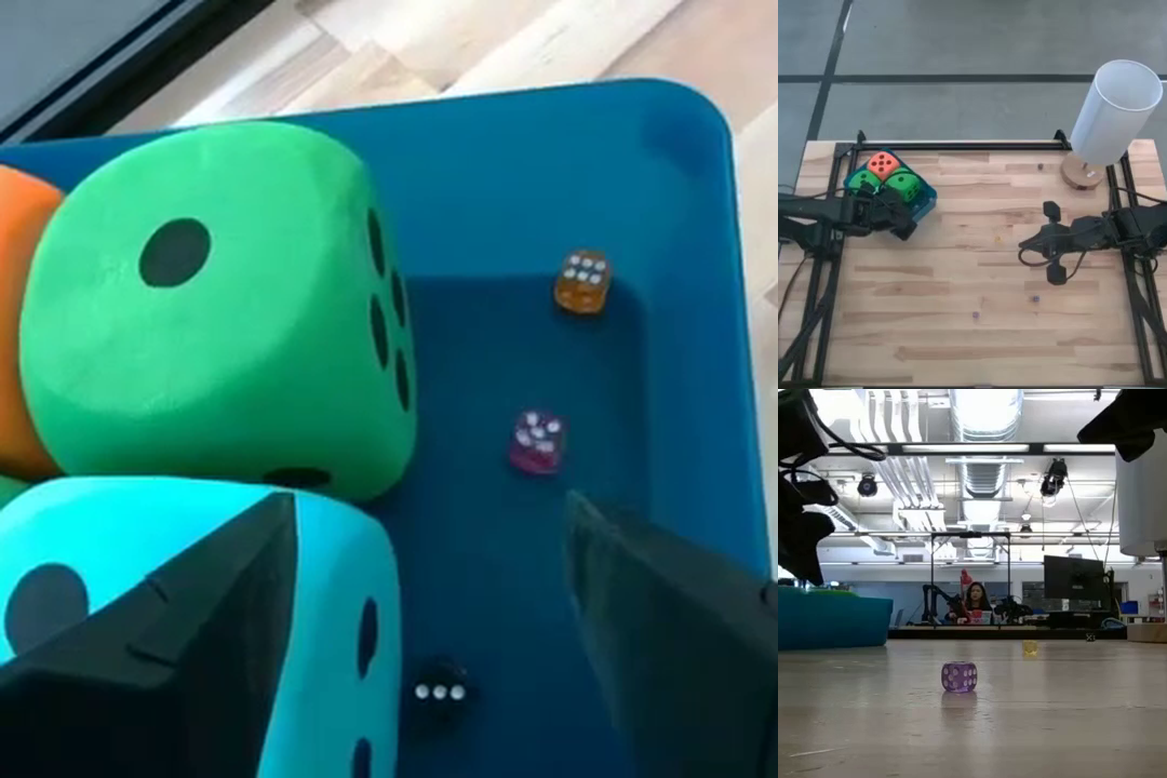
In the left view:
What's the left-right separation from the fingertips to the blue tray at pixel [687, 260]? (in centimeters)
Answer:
6.9 cm to the right
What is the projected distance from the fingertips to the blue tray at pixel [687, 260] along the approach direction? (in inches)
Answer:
3.0 in
